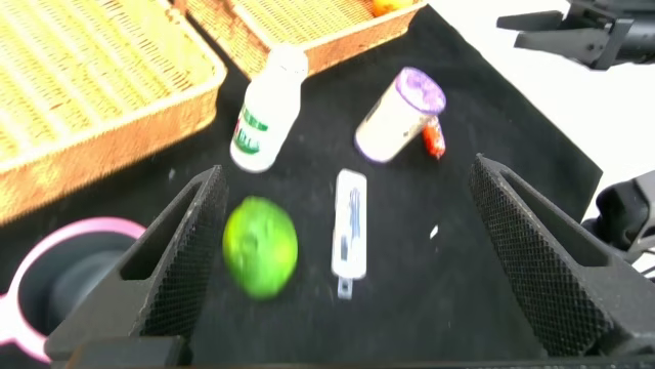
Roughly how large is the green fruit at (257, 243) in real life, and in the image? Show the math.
Real span ≈ 7.3 cm
Edges: (230, 216), (290, 276)
Span in pixels = sqrt((290 - 230)^2 + (276 - 216)^2) = 85 px
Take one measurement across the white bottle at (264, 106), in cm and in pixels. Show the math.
Real span ≈ 4.8 cm
Edges: (244, 100), (296, 116)
Span in pixels = sqrt((296 - 244)^2 + (116 - 100)^2) = 54 px
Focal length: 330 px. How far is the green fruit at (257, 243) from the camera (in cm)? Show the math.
Distance from the camera = focal length * real span / span in pixels = 330 * 7.3 / 85 = 28.3 cm
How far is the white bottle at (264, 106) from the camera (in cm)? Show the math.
Distance from the camera = focal length * real span / span in pixels = 330 * 4.8 / 54 = 29.3 cm
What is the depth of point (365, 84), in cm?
52.3
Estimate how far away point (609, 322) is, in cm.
6.5
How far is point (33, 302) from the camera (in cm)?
22.1
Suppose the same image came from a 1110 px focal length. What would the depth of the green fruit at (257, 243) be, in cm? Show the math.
Distance from the camera = focal length * real span / span in pixels = 1110 * 7.3 / 85 = 95.3 cm
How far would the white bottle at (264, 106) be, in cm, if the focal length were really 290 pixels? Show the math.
Distance from the camera = focal length * real span / span in pixels = 290 * 4.8 / 54 = 25.8 cm
